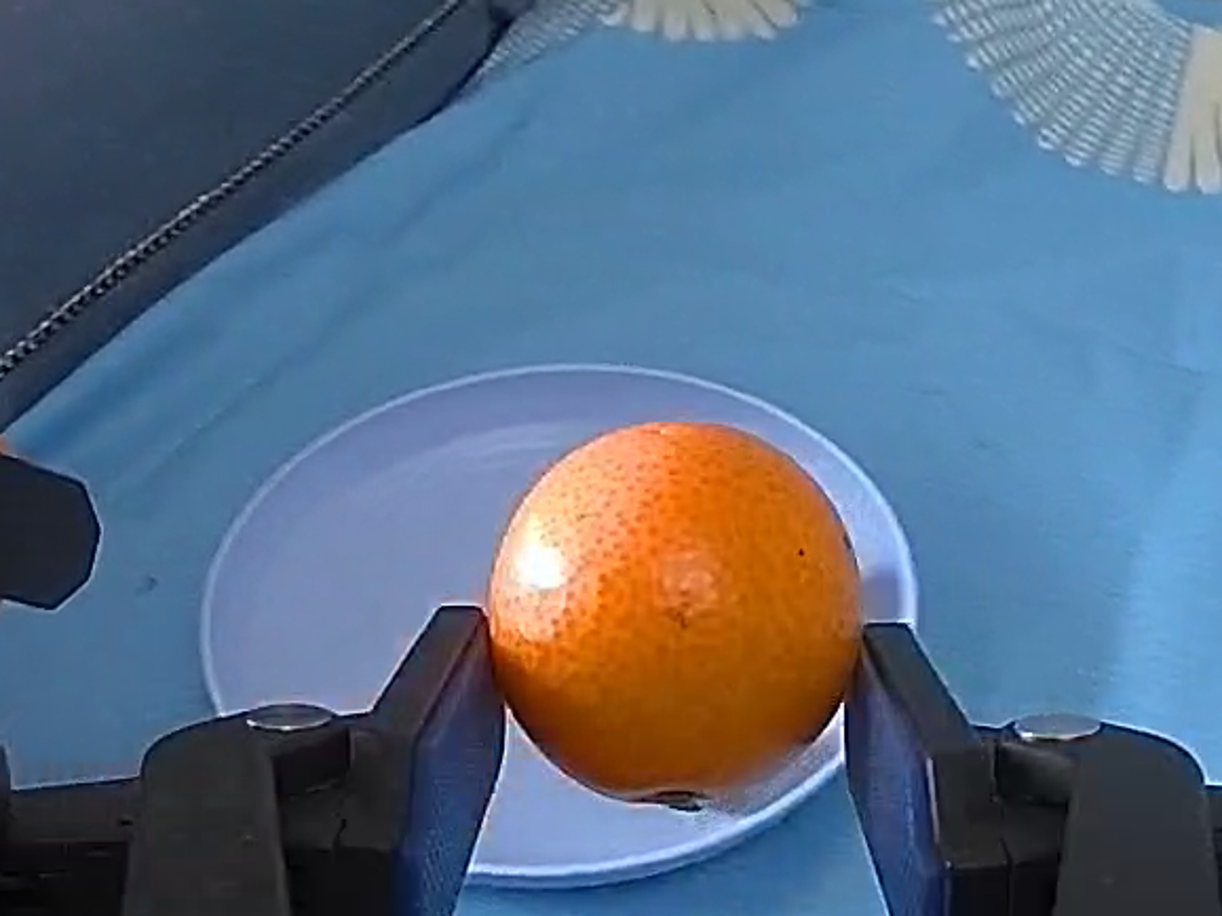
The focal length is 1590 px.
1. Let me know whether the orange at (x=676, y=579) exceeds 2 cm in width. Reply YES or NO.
YES
